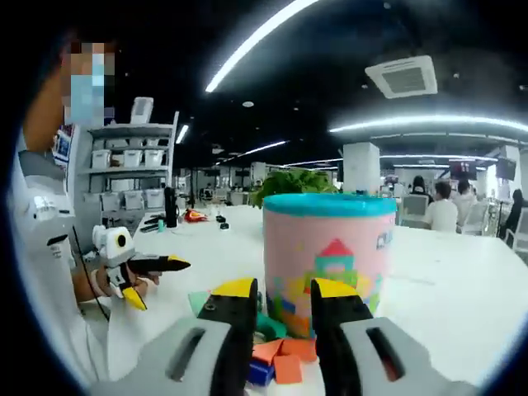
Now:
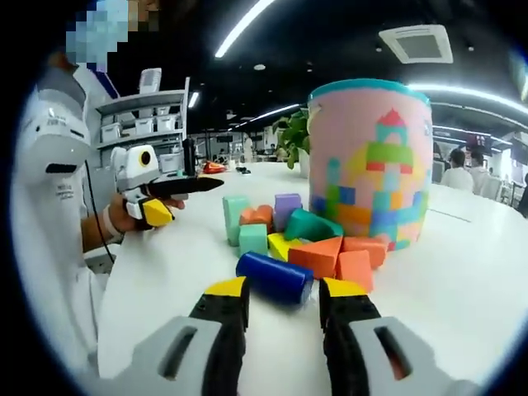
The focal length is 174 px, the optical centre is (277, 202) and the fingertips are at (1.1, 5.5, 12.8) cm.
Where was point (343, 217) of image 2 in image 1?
[287, 321]
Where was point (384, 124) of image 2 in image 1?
[325, 255]
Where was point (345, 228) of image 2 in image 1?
[288, 329]
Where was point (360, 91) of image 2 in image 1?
[305, 219]
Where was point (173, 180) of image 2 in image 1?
[148, 259]
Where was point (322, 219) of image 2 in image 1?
[270, 321]
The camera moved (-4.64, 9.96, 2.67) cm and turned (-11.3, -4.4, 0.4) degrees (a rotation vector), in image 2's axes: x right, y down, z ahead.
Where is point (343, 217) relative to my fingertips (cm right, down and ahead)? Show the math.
Same point in image 1: (287, 321)
Lens distortion: too large to triangulate
Depth ≈ 19.0 cm
Right of the camera ≈ 7.6 cm
Down from the camera ≈ 1.8 cm
From the fingertips = (right, down, depth) - fingertips = (7.6, 1.8, 19.0) - (1.1, 5.5, 12.8) = (6.5, -3.7, 6.2) cm
Is that point where the fingertips would close? no
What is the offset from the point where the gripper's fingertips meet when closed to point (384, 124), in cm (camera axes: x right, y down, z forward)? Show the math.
Same point in image 1: (325, 255)
Lens distortion: too large to triangulate
Depth ≈ 14.0 cm
Right of the camera ≈ 10.9 cm
Down from the camera ≈ -8.0 cm
From the fingertips = (right, down, depth) - fingertips = (10.9, -8.0, 14.0) - (1.1, 5.5, 12.8) = (9.8, -13.5, 1.2) cm
Is that point where the fingertips would close? no
